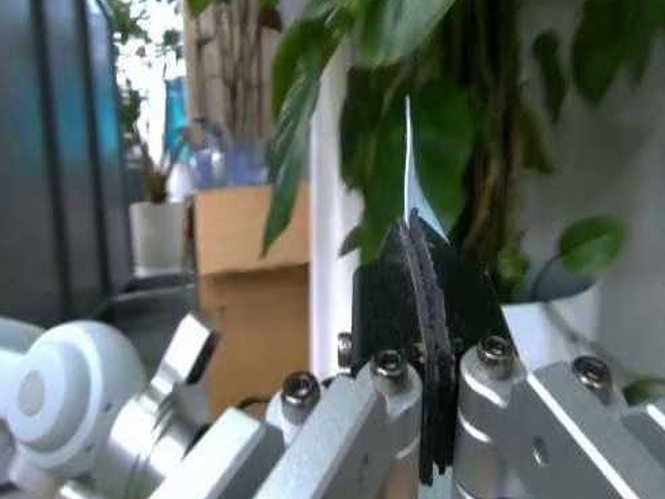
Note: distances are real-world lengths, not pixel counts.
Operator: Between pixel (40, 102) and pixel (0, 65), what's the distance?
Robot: Around 0.36 m
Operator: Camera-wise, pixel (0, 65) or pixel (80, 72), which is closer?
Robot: Pixel (0, 65)
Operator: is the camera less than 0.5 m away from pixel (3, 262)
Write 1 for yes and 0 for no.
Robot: 0
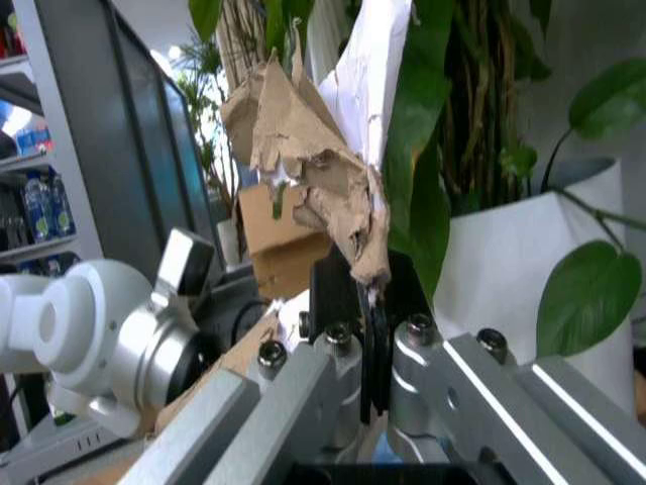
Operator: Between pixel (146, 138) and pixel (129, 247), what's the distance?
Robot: Around 0.70 m
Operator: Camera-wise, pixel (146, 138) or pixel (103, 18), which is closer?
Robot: Pixel (103, 18)
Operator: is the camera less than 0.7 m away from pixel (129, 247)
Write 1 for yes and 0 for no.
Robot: 0
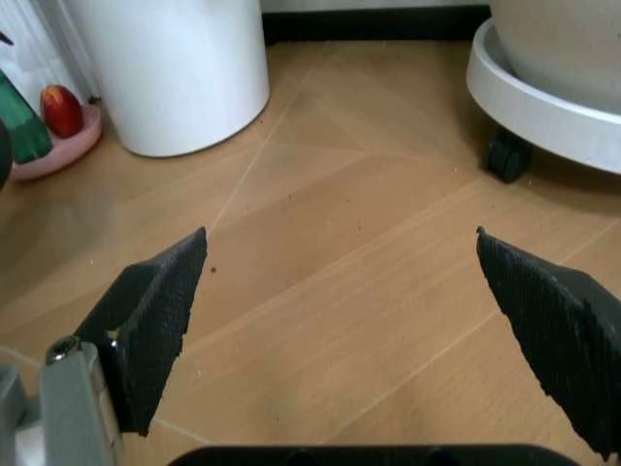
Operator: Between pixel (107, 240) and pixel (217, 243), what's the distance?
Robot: Around 0.19 m
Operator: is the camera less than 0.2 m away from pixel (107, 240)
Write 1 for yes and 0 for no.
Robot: 0
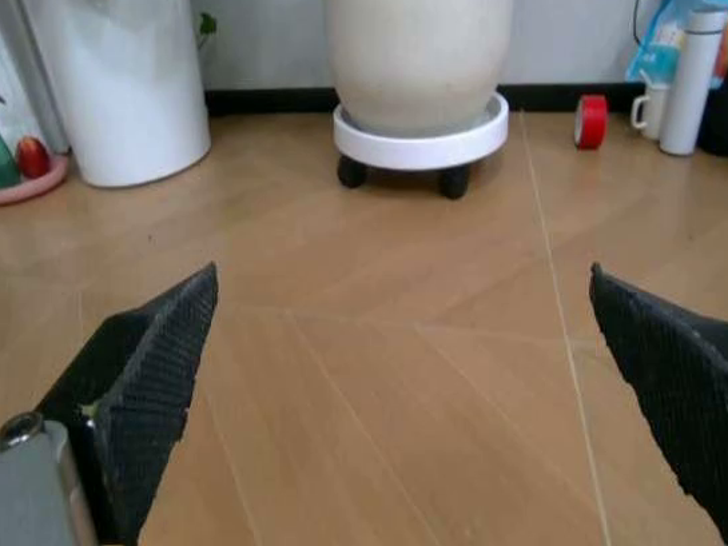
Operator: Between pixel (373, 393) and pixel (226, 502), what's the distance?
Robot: Around 0.19 m
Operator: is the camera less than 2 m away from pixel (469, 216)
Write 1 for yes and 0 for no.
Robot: 1
